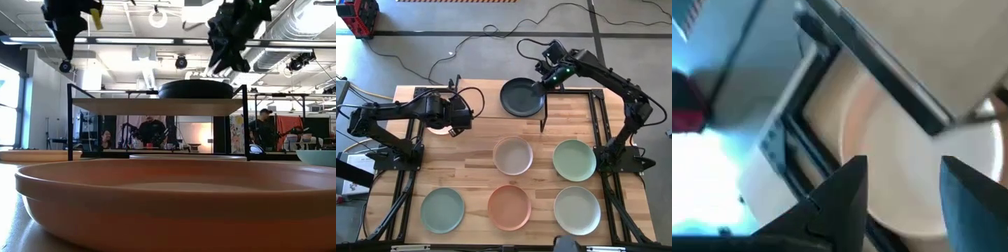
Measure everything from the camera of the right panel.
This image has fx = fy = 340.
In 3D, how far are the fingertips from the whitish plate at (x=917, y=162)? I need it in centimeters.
26.0 cm

